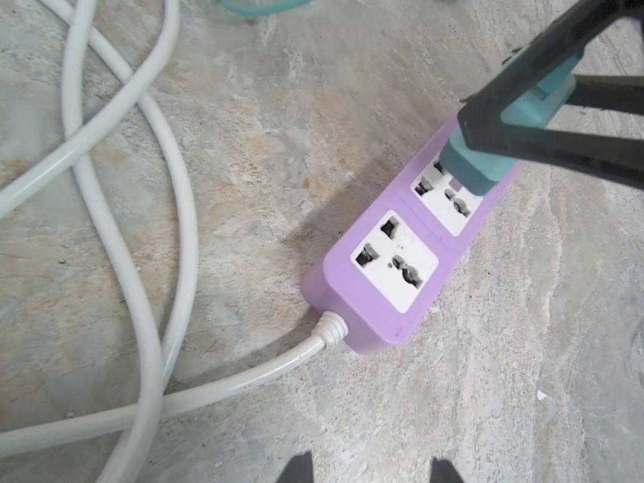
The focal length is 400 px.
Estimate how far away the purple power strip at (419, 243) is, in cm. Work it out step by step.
Physical size ≈ 4.8 cm
Edge pixels: (373, 202), (451, 273)
Size in the image = √((451 − 373)² + (273 − 202)²) = 105 px
Distance = focal length × physical size ÷ size in the image = 400 × 4.8 ÷ 105 = 18.3 cm
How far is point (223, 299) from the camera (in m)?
0.176
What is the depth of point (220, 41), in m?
0.215
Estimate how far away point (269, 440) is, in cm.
16.7
